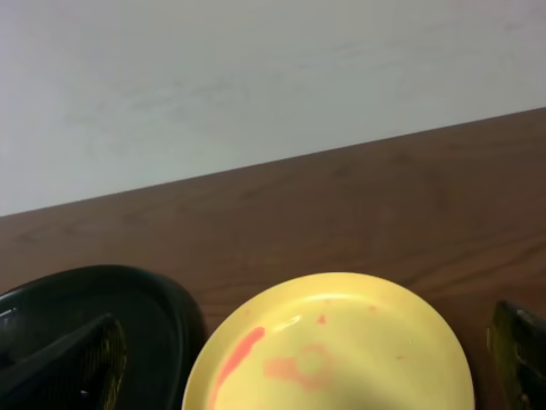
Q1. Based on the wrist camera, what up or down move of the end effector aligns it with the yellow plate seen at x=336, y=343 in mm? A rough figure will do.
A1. Down by 141 mm.

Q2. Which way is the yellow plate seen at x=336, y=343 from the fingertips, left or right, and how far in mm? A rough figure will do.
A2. Right by 30 mm.

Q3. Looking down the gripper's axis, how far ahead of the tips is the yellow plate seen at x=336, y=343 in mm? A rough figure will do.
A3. 139 mm.

